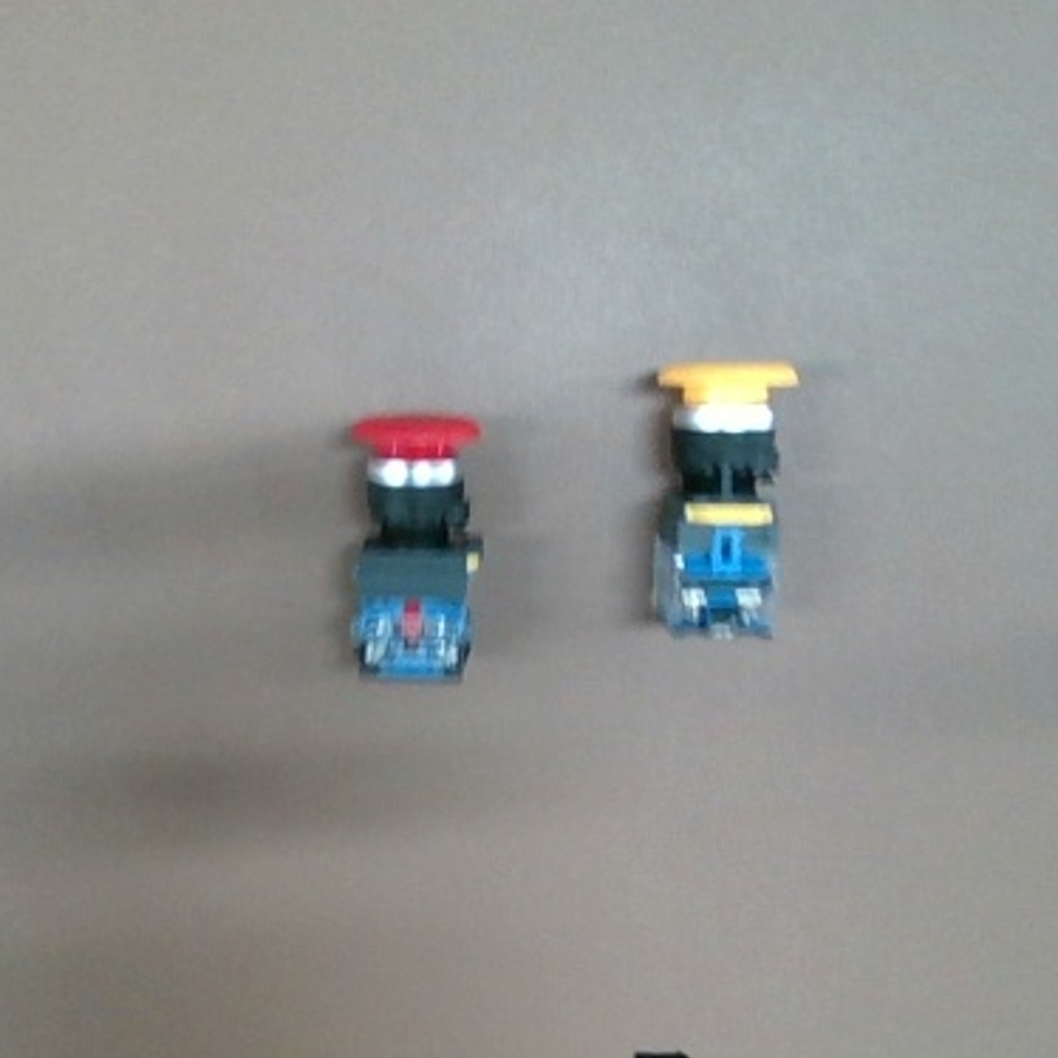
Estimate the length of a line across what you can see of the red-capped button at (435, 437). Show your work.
True size ≈ 3.7 cm
Endpoints: (355, 437), (479, 437)
Size in pixels = 479 - 355 = 124 px
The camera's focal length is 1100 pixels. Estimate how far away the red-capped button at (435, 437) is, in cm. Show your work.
Depth = focal length * true size / size in pixels = 1100 * 3.7 / 124 = 32.8 cm
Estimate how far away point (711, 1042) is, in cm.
39.0
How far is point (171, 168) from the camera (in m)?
0.327
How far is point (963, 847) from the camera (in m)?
0.364
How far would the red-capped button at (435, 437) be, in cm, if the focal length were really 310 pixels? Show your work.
Depth = focal length * true size / size in pixels = 310 * 3.7 / 124 = 9.2 cm
